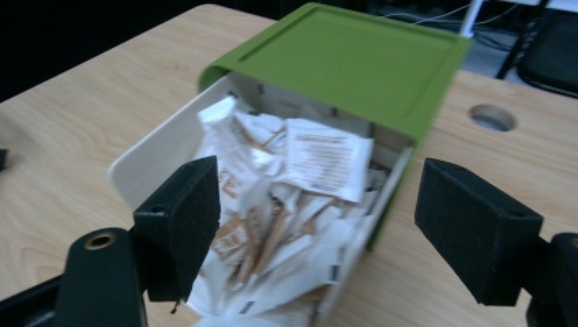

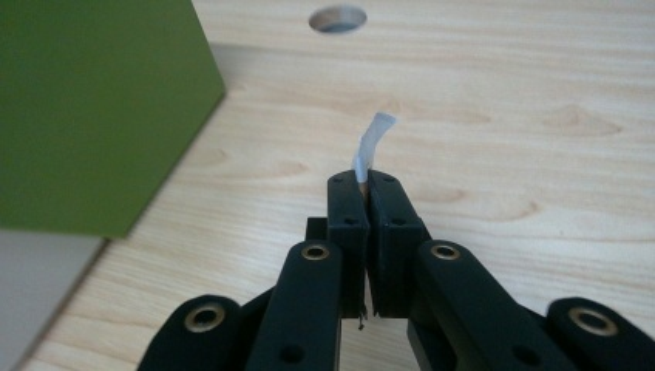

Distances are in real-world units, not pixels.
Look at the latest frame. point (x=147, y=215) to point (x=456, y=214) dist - 6.2in
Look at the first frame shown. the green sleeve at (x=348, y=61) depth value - 7.9in
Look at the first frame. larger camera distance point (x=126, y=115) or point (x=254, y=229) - point (x=126, y=115)
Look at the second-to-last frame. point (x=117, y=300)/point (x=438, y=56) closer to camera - point (x=117, y=300)
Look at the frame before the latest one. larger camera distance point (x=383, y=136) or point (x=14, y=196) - point (x=14, y=196)
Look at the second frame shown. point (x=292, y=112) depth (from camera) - 8.6in
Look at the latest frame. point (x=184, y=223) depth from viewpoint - 6.8in
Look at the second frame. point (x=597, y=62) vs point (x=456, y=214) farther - point (x=597, y=62)
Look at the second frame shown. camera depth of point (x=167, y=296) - 5.9in
